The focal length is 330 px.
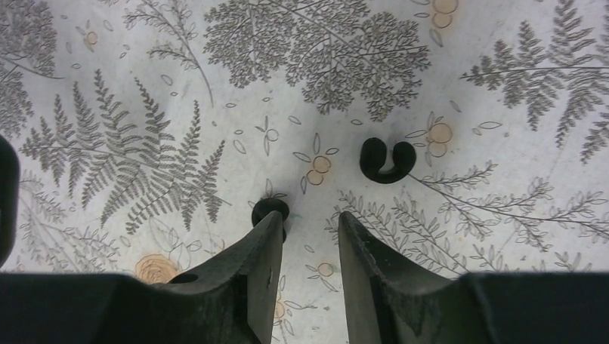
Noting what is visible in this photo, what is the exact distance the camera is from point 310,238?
18.1 centimetres

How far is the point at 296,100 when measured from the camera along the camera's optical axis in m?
0.17

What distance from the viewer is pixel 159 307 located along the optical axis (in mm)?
38

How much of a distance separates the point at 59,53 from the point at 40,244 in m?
0.14

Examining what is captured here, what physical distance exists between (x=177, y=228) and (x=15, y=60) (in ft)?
0.53

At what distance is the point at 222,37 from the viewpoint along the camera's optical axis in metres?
0.18

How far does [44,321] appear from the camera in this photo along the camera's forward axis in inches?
1.22

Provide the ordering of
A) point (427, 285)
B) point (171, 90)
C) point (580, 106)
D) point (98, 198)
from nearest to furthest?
point (427, 285) < point (580, 106) < point (171, 90) < point (98, 198)

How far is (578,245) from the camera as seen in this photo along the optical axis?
14.6cm

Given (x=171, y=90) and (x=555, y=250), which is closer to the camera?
(x=555, y=250)

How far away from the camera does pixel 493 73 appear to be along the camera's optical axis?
0.15 metres

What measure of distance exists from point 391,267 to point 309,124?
106 mm

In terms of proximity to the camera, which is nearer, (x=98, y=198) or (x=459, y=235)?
(x=459, y=235)

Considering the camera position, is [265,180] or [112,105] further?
[112,105]

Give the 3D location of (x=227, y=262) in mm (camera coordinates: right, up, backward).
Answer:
(-20, -24, -87)

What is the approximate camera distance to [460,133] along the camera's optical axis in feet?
0.51

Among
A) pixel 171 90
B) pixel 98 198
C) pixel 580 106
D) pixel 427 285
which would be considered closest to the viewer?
pixel 427 285

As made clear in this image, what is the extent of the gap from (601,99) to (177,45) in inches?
8.33

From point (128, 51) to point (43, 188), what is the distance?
119 mm

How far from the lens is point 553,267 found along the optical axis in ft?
0.49

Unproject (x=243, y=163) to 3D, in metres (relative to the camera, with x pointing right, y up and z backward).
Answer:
(-0.034, 0.005, -0.186)

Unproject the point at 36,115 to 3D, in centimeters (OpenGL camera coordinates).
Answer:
(-18.1, 3.9, -22.4)

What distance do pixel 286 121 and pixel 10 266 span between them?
246 millimetres
